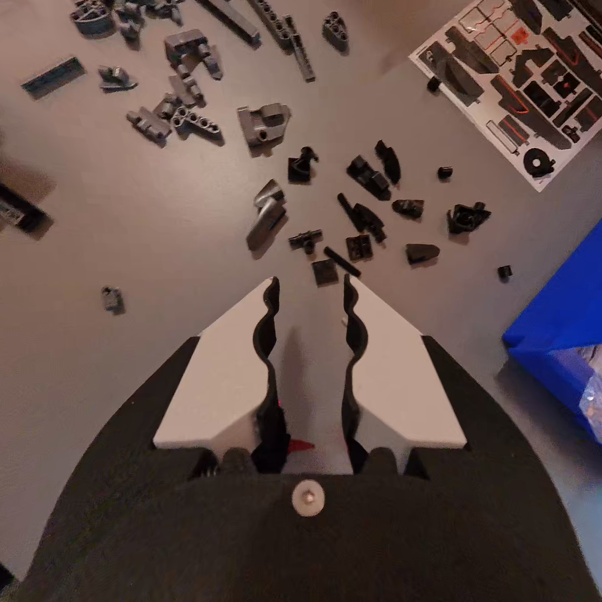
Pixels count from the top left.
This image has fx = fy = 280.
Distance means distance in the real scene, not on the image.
The spot at (312, 226) and the spot at (565, 475) sit about 26 cm from each other.
The spot at (39, 432) and the spot at (336, 426) sit about 18 cm from each other.
The spot at (299, 316) and the spot at (126, 118) sit about 18 cm from each other.
The distance between the lens and the spot at (126, 118) is 20 cm.
In this image, the depth of the spot at (565, 475) is roughly 19 cm.
Along the camera's viewing axis, the spot at (39, 432) is 17 cm out.
